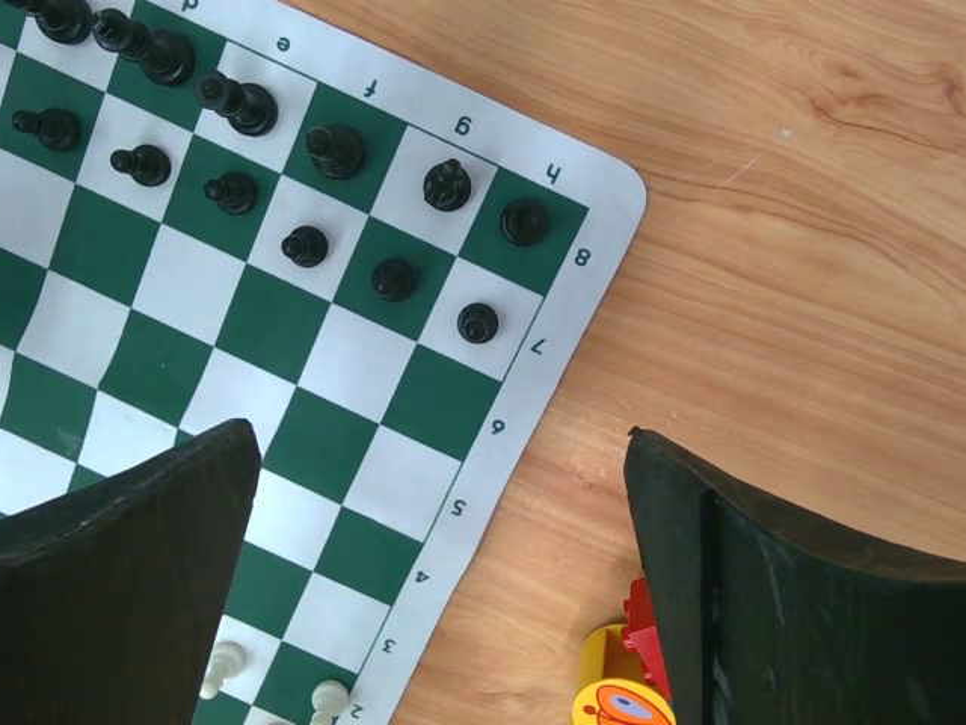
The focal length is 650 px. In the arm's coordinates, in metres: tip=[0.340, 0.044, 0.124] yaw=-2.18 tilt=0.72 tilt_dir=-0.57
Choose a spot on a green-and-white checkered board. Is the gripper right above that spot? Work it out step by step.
Green-and-white checkered board: at (73, 316)
Where the gripper would land: (463, 362)
Gap right in the image ~ -0.160 m
Gap up in the image ~ 0.019 m
Image right, in the arm's axes = (cos(yaw), sin(yaw)) = (cos(-2.18), sin(-2.18)) = (-0.572, -0.820)
Image up, in the arm's axes = (-sin(yaw), cos(yaw)) = (0.820, -0.572)
Move = gap right * image right + gap up * image up = -0.160 * (-0.572, -0.820) + 0.019 * (0.820, -0.572) = (0.107, 0.120) m
Goal = tip + move = (0.340, 0.044) + (0.107, 0.120) = (0.447, 0.164) m
Distance to move = sqrt(0.107**2 + 0.120**2) = 0.161 m
Lined up (within 0.02 m)? 0.161 >= 0.02, so no
